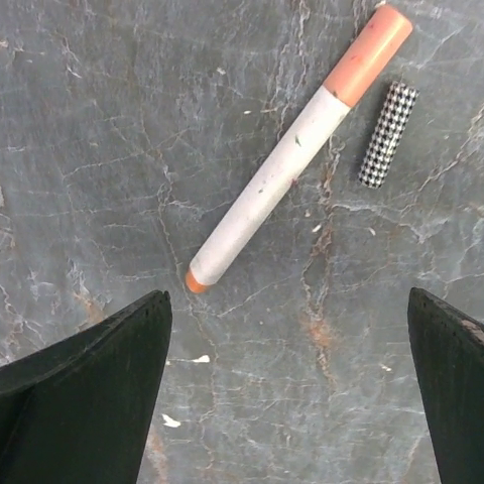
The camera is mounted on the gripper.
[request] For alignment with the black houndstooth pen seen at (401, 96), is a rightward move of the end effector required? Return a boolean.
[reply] true
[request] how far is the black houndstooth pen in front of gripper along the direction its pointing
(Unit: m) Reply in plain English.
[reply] 0.04 meters forward.
